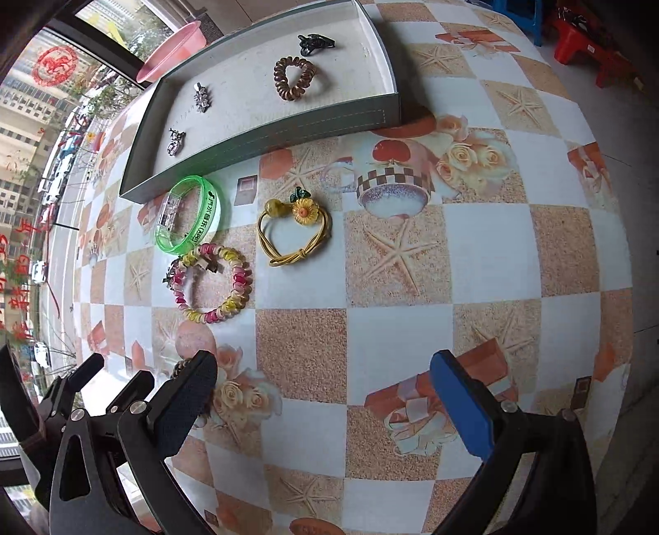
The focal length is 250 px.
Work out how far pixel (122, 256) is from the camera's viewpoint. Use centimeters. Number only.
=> 24.2
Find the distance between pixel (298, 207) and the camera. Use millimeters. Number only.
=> 163
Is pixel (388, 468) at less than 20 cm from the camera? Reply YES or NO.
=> YES
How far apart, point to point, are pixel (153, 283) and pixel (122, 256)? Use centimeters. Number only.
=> 8.9
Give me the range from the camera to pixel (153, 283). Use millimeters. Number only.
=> 215
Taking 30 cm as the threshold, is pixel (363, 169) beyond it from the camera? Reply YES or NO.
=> NO
